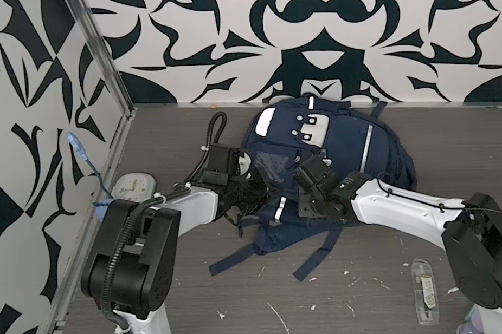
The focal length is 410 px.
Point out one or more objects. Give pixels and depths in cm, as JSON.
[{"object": "clear plastic pen box", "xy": [426, 303], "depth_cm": 85.4}]
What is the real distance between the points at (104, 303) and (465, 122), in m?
1.08
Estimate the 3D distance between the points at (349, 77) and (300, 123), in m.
0.24
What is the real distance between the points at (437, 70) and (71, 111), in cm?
99.2
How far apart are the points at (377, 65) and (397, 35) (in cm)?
10.6
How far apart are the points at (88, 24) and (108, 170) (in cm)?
39.1
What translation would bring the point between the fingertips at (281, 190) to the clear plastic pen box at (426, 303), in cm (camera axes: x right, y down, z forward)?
30.8, 22.4, -11.9
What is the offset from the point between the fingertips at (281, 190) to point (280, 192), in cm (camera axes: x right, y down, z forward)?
-0.3, 0.3, -2.1
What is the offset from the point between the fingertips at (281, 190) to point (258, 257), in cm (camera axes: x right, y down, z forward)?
-5.0, 14.9, -4.6
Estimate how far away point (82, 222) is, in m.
1.04
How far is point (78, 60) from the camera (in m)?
1.04
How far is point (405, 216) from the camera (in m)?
0.61
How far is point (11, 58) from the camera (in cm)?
79.7
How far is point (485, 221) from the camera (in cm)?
57.5
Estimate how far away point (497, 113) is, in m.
1.26
